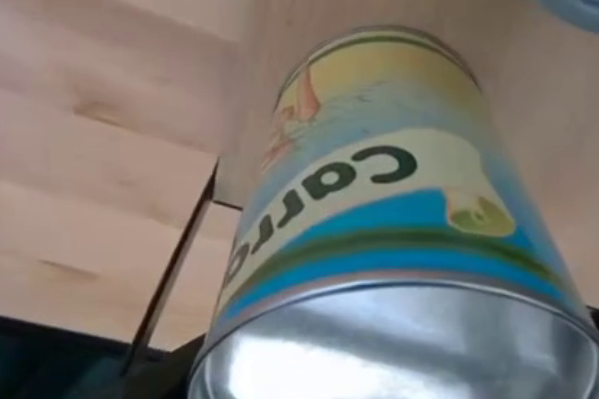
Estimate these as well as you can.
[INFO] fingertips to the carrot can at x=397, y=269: 4.9 cm
